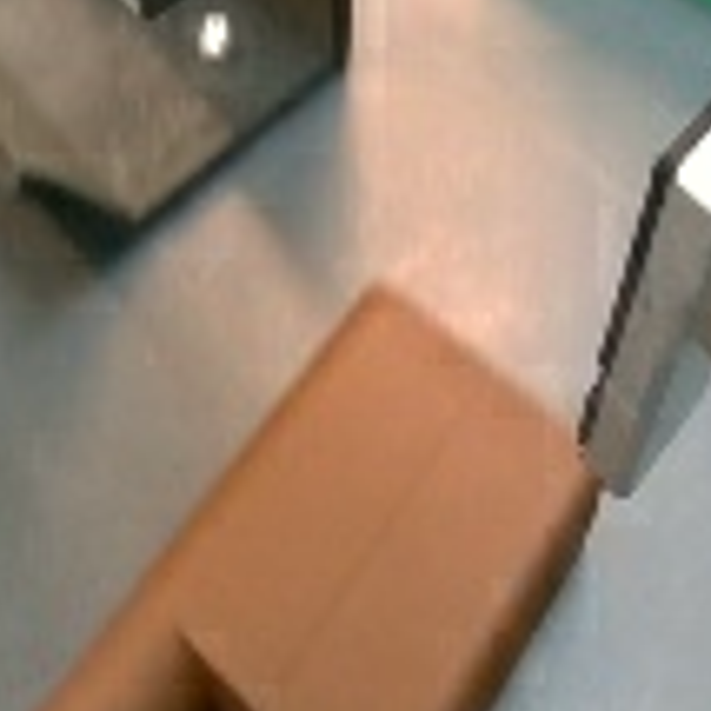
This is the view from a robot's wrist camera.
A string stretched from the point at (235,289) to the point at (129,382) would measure 33 mm.
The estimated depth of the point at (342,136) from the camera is 288 mm.
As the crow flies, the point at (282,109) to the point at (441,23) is 57 mm.
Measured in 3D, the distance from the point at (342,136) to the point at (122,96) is 61 mm.
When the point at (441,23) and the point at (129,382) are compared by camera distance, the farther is the point at (441,23).
